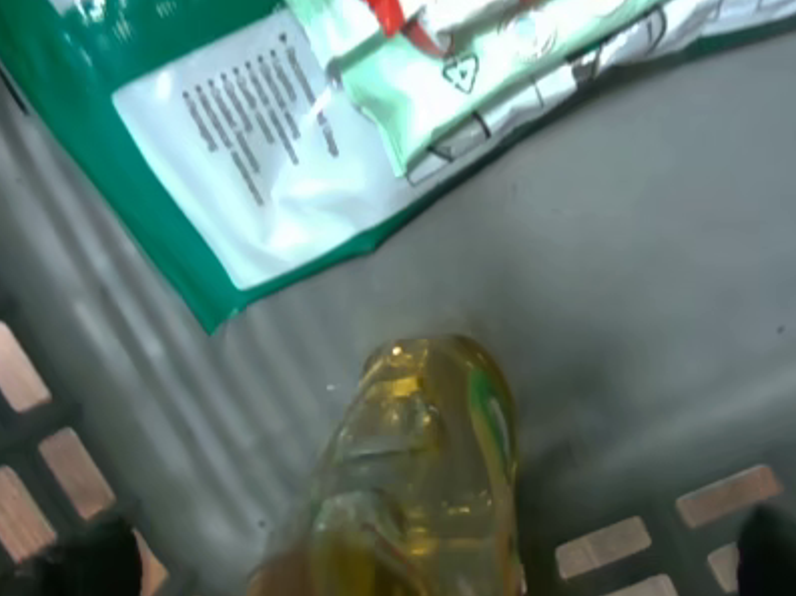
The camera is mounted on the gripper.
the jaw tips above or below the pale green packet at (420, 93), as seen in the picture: below
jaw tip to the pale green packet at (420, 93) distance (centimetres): 10
